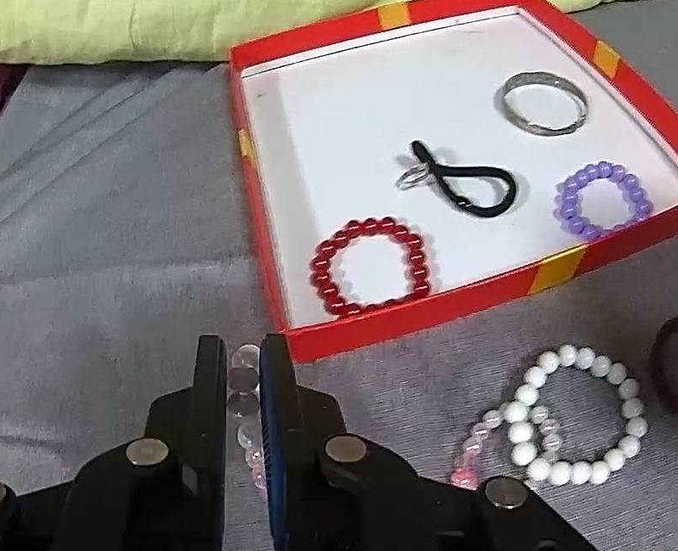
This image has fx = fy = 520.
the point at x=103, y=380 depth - 25.1 centimeters
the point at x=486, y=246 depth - 26.8 centimeters
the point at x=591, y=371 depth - 21.7 centimeters
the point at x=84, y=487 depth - 6.2 centimeters
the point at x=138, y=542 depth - 6.2 centimeters
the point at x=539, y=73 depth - 33.3 centimeters
